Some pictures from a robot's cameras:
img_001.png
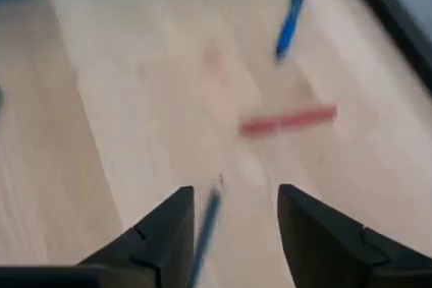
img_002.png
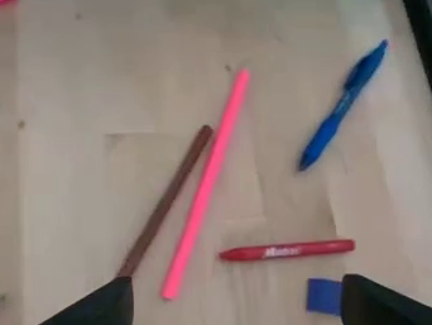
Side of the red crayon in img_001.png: right.
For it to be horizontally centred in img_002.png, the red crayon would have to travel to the left.
